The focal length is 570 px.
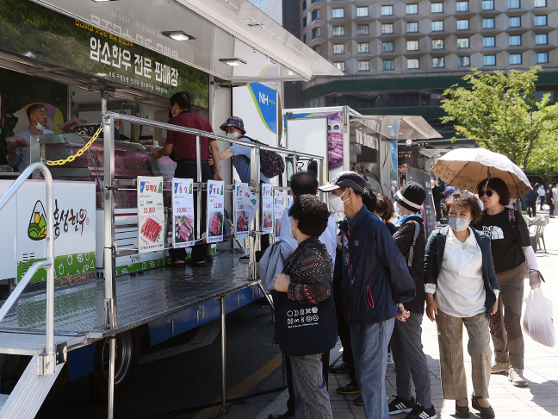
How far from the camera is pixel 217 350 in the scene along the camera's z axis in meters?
7.09

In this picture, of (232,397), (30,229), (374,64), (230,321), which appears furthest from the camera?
(374,64)

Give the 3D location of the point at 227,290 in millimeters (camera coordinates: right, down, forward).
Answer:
(-440, 692, 4902)

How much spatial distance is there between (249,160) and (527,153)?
1500cm

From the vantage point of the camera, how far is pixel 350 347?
18.1 feet

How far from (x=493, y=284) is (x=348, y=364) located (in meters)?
1.65

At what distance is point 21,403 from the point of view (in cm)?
273

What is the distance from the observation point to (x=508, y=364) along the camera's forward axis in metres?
5.68

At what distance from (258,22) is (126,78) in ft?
6.95

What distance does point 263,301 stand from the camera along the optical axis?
364 inches

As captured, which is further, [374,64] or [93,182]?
[374,64]

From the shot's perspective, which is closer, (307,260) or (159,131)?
(307,260)

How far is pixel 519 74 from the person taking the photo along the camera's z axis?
2194 centimetres

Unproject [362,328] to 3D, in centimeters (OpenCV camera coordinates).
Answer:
(56, 80, 384)

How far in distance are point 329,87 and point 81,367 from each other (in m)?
47.3

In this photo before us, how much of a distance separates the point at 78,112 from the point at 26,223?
5141 mm

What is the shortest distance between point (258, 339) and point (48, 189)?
16.3 feet

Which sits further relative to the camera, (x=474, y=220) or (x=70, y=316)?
(x=474, y=220)

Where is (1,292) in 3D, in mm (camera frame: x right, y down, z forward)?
(-2157, 645, 4426)

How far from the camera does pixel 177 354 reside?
22.4 feet

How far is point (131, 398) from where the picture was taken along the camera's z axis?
5.29m

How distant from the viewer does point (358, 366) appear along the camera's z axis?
386cm

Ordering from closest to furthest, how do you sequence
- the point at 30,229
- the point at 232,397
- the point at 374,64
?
the point at 30,229 < the point at 232,397 < the point at 374,64
